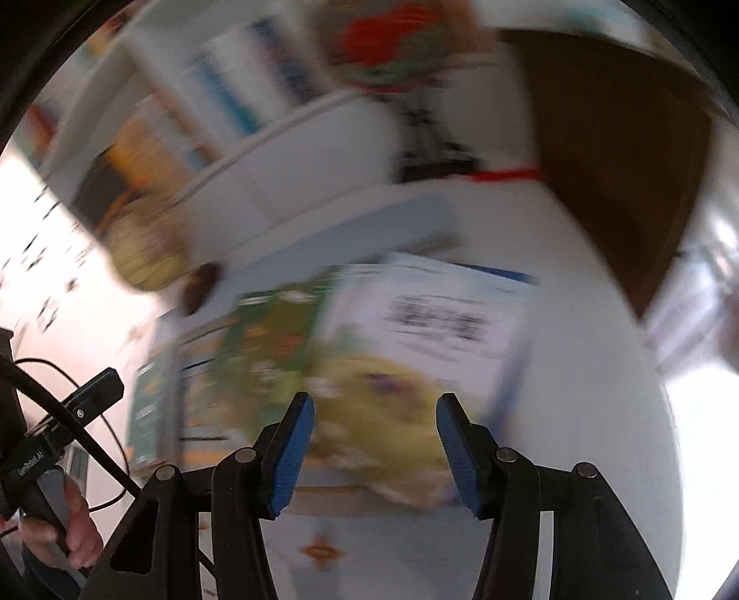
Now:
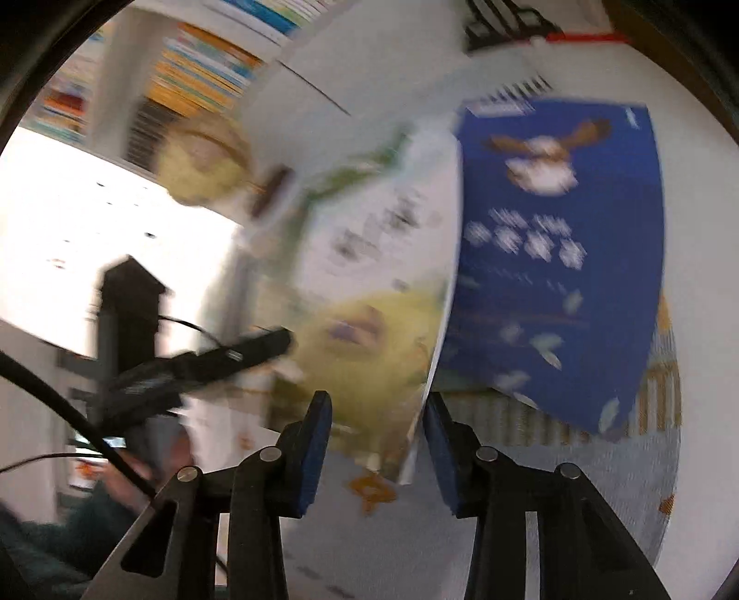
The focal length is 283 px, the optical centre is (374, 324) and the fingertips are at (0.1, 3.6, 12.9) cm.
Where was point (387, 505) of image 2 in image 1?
[339, 561]
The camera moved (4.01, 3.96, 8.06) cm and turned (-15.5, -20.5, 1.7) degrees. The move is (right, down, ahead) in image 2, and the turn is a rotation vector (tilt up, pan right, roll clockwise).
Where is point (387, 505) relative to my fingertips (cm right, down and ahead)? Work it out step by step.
In image 1: (339, 561)
Lens distortion: too large to triangulate
Depth ≈ 15.5 cm
Right of the camera ≈ 0.8 cm
Down from the camera ≈ 11.6 cm
Offset = (right, down, depth) - fingertips = (0.8, 11.6, 15.5) - (0.1, 3.6, 12.9) = (0.7, 8.0, 2.6) cm
Is that point where the fingertips would close? no
